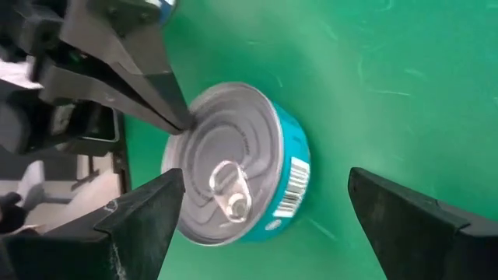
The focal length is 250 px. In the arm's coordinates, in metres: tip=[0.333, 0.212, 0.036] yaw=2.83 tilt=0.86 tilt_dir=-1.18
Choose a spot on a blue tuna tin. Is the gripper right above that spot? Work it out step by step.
Blue tuna tin: pixel (237, 166)
Going straight down, the gripper lands at: (285, 182)
Gap right in the image ≈ -0.024 m
Gap up in the image ≈ 0.009 m
Image right, in the arm's axes = (cos(yaw), sin(yaw)) = (cos(2.83), sin(2.83)) = (-0.952, 0.307)
Image up, in the arm's axes = (-sin(yaw), cos(yaw)) = (-0.307, -0.952)
Move = gap right × image right + gap up × image up = -0.024 × (-0.952, 0.307) + 0.009 × (-0.307, -0.952) = (0.020, -0.016) m
New position = tip + move = (0.333, 0.212) + (0.020, -0.016) = (0.353, 0.196) m
Length of the move = √(0.020² + (-0.016)²) = 0.026 m
Lined up (within 0.02 m)? 0.026 ≥ 0.02, so no
